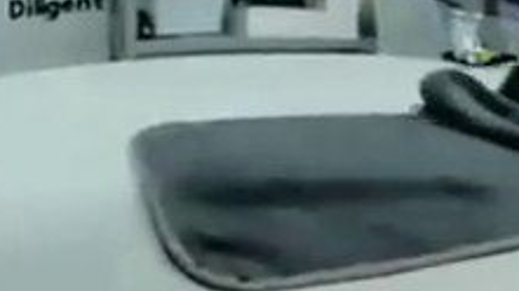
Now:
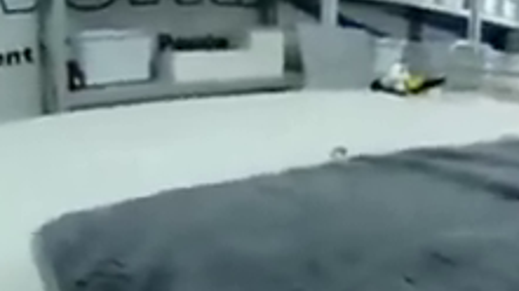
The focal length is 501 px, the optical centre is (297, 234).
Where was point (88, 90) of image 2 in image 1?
[157, 39]
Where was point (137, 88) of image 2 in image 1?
[208, 39]
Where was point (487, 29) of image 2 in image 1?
out of view
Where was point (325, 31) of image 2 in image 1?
out of view
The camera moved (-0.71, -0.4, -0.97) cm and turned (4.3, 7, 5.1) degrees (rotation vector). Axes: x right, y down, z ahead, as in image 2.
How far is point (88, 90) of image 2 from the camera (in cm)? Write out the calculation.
Match in image 1: (157, 39)
Lens distortion: too large to triangulate
Estimated depth ~ 213.3 cm
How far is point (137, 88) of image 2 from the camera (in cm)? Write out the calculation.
Match in image 1: (208, 39)
Lens distortion: too large to triangulate
Estimated depth ~ 226.4 cm
